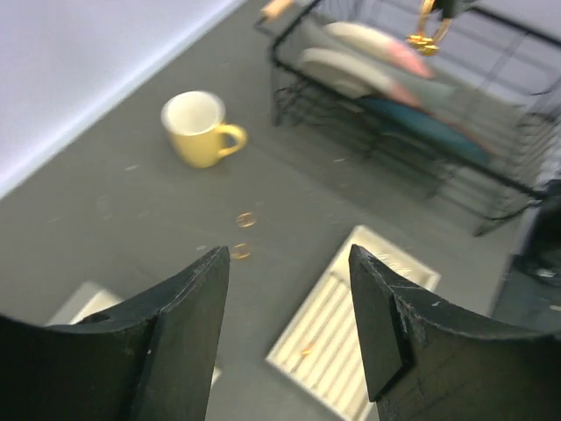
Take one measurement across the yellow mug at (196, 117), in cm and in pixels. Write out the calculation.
True span ≈ 11.3 cm
Edge pixels: (182, 93), (220, 158)
Span in the image = √((220 − 182)² + (158 − 93)²) = 75 px
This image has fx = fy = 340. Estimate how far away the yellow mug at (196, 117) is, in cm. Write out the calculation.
Depth = focal length × true span ÷ span in the image = 340 × 11.3 ÷ 75 = 51.2 cm
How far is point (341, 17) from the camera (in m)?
0.760
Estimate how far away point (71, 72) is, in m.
0.547
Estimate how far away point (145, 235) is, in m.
0.511
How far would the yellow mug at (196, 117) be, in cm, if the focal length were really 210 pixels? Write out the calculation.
Depth = focal length × true span ÷ span in the image = 210 × 11.3 ÷ 75 = 31.6 cm
